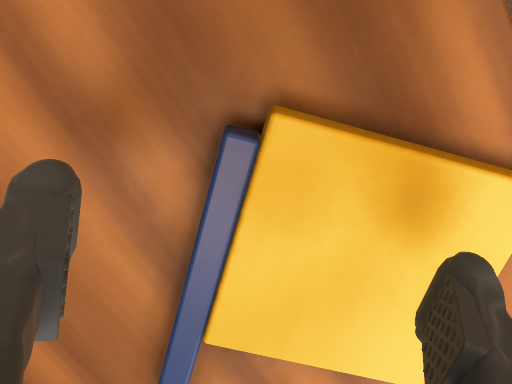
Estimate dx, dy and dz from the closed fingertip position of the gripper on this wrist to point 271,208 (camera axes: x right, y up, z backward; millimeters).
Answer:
(4, 11, -27)

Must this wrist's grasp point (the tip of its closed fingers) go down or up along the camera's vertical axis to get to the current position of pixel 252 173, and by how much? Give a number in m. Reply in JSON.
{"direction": "up", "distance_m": 0.023}

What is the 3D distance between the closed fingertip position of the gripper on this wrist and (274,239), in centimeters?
3.3

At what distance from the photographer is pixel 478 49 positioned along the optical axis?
150 mm

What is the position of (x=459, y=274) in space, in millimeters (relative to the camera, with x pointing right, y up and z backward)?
(54, -22, -125)

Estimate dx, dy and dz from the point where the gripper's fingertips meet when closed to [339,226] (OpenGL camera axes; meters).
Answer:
(0.028, 0.004, -0.030)

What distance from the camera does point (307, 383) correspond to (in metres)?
0.214

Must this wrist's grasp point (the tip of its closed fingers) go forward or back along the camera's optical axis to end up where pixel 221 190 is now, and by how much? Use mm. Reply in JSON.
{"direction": "forward", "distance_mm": 26}

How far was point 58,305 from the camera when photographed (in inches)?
3.79

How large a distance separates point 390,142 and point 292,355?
96mm

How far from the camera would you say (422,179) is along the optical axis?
15.7 centimetres

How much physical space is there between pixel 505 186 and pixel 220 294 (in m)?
0.108

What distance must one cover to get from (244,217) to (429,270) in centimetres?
7.2

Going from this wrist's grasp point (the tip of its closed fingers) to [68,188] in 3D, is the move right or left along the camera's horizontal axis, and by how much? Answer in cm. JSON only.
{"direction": "left", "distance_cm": 4.7}

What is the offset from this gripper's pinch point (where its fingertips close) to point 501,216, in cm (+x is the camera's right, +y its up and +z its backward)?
(8.5, 0.8, -2.8)

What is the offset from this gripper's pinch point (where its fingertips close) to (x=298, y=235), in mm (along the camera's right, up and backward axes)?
(14, 1, -32)

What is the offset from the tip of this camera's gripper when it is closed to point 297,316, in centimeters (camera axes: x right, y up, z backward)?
(1.5, -3.2, -4.7)

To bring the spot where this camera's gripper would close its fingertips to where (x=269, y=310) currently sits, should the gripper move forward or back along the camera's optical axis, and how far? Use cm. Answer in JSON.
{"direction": "forward", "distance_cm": 4.6}

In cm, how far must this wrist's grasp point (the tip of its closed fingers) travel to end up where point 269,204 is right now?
2.9

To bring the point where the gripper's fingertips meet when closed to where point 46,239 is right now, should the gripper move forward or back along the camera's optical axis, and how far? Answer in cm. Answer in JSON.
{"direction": "back", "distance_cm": 3.8}
